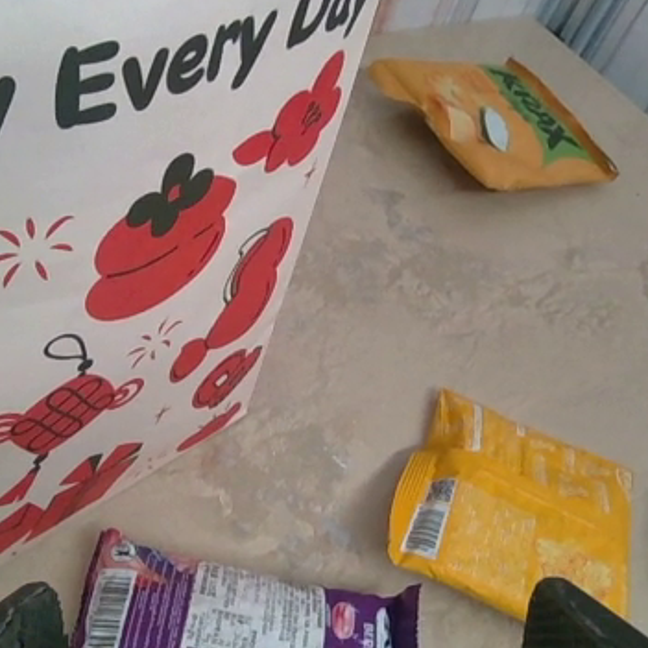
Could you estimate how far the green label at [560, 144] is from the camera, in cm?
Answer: Looks like 60.3 cm.
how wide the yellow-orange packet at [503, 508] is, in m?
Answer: About 0.124 m, judging by the image.
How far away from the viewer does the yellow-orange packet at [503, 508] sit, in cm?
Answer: 37.1 cm from the camera.
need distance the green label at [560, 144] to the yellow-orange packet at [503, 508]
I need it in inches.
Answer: Close to 14.5 in.
